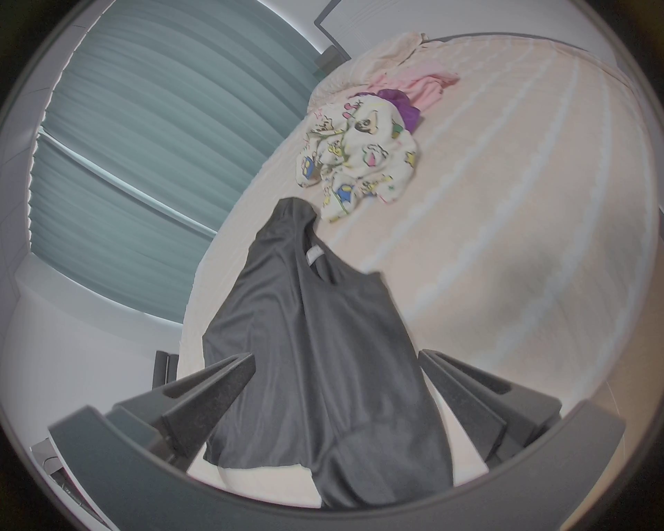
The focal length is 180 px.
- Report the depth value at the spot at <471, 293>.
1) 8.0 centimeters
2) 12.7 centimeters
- 2
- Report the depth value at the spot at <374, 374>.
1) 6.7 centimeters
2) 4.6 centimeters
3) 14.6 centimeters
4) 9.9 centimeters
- 3
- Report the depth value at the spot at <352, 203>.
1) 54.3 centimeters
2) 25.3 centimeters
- 2
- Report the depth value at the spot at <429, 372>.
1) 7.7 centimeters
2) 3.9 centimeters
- 1
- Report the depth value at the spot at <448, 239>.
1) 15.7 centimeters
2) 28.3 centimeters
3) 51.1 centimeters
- 1
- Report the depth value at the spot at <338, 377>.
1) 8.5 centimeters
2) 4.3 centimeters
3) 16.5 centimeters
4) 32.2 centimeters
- 3
